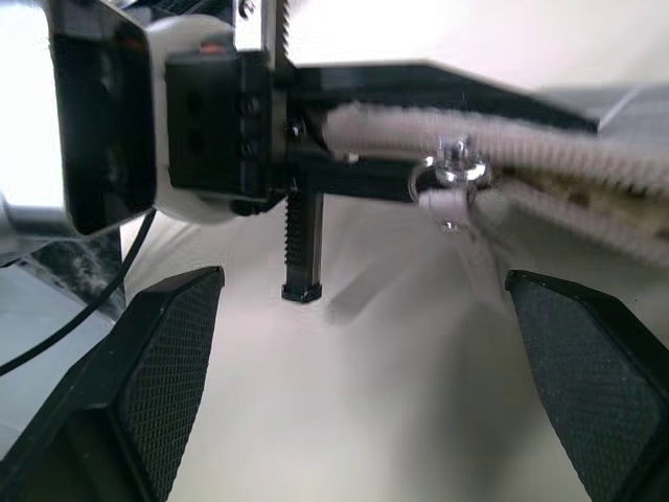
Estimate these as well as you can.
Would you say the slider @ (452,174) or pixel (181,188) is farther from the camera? pixel (181,188)
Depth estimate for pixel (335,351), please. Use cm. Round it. about 15 centimeters
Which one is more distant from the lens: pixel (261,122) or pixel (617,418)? pixel (261,122)
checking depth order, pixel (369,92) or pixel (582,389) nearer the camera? pixel (582,389)
